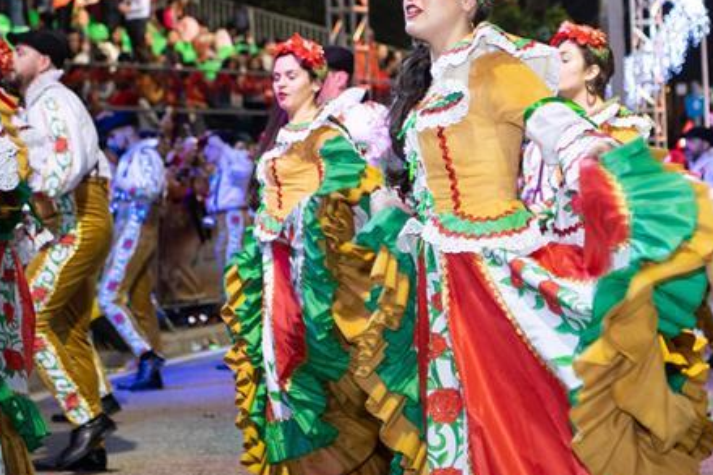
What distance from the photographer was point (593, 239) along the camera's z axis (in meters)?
4.98

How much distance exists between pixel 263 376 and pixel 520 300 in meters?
3.46

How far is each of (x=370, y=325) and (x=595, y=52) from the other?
3.66 m

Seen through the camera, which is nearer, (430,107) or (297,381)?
(430,107)

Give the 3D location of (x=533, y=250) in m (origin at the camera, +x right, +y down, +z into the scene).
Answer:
(0.49, 0.04, 5.21)

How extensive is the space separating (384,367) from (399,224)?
0.43 metres

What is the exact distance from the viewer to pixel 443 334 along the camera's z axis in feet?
17.3

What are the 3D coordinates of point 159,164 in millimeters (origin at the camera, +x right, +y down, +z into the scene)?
(-1385, -514, 13344)

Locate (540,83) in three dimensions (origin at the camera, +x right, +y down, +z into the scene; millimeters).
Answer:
(526, -441, 5347)

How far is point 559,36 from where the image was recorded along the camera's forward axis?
8.81 meters

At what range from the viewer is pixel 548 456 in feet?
16.5

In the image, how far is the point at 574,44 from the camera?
8.79m

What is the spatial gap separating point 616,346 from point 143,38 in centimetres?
1887

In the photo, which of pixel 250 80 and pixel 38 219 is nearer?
pixel 38 219

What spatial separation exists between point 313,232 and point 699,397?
241 centimetres

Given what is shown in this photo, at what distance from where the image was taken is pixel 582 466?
501 centimetres

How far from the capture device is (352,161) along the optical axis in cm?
808

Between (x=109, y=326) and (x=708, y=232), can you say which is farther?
(x=109, y=326)

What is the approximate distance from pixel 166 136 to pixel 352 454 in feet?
40.4

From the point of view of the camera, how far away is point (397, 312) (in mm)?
5528

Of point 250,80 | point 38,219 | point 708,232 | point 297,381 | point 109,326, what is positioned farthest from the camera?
point 250,80

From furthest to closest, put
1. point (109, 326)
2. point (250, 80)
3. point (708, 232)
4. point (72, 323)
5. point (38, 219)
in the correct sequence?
1. point (250, 80)
2. point (109, 326)
3. point (72, 323)
4. point (38, 219)
5. point (708, 232)

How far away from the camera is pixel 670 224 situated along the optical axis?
4.73 m
